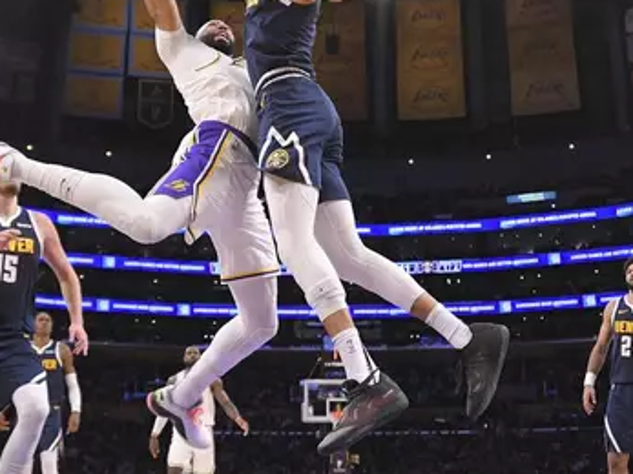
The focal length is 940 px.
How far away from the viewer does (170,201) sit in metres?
4.49

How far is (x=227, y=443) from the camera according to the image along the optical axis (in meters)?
36.9

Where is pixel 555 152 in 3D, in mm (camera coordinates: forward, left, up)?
(40061, -10160, 3616)

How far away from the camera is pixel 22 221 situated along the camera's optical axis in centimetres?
654

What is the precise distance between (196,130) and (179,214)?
65 centimetres

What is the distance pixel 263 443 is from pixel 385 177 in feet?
43.2

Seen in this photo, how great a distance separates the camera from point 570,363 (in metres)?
39.0

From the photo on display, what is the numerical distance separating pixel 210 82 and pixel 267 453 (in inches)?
1282

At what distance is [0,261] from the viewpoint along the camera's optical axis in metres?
6.25

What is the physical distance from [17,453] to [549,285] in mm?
34876

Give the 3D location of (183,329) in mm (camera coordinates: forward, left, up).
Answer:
(39773, 5680, -3922)

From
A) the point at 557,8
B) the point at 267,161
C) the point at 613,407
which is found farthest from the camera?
the point at 557,8

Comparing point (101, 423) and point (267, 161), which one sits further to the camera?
point (101, 423)

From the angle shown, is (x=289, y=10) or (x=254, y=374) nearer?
(x=289, y=10)

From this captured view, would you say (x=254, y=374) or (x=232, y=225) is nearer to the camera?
(x=232, y=225)

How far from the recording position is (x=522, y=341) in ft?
127

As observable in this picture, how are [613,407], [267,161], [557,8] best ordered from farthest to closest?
[557,8]
[613,407]
[267,161]

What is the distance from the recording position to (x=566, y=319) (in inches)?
1522

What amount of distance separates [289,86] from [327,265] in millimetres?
895

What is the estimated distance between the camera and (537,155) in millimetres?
40387

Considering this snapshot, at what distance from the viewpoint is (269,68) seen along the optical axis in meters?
4.65

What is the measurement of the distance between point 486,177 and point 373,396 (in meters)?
38.0

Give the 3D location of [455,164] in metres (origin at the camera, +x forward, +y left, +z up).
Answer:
(41.83, -6.17, 3.22)
